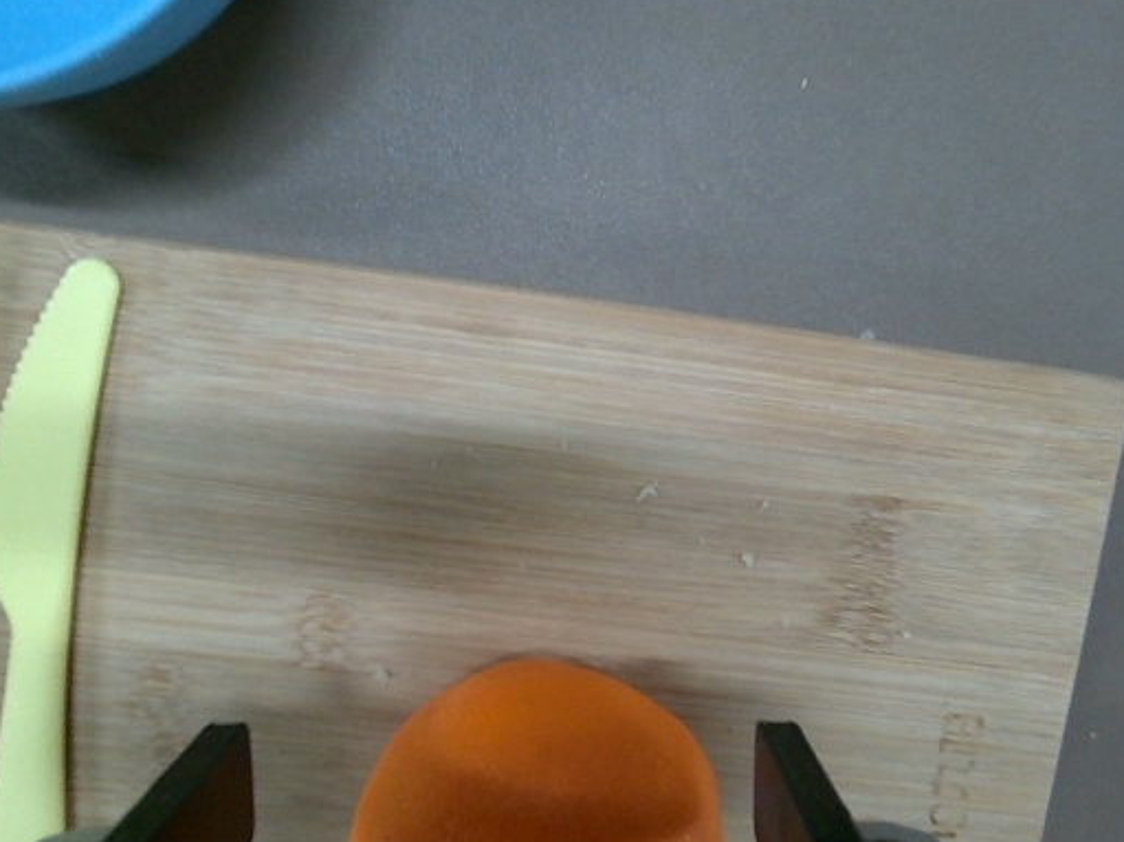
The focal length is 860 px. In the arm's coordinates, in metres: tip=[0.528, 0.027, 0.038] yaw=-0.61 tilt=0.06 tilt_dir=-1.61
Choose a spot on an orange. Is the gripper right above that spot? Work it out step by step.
Orange: pixel (535, 805)
Where the gripper would land: (505, 740)
Offset right in the image ≈ 0.006 m
Offset up in the image ≈ -0.005 m
Image right, in the arm's axes = (cos(yaw), sin(yaw)) = (cos(-0.61), sin(-0.61)) = (0.820, -0.573)
Image up, in the arm's axes = (-sin(yaw), cos(yaw)) = (0.573, 0.820)
Move = offset right · image right + offset up · image up = 0.006 · (0.820, -0.573) + (-0.005) · (0.573, 0.820) = (0.002, -0.008) m
Target = tip + move = (0.528, 0.027) + (0.002, -0.008) = (0.530, 0.019) m
Distance to move = √(0.002² + (-0.008)²) = 0.008 m
Lined up (within 0.02 m)? 0.008 < 0.02, so yes
